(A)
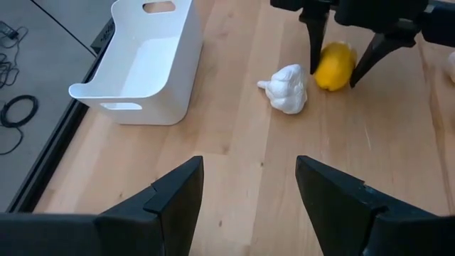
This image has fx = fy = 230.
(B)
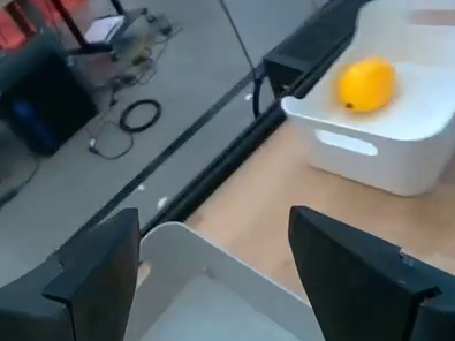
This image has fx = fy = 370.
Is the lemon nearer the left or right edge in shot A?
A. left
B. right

B

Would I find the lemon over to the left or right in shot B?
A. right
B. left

A

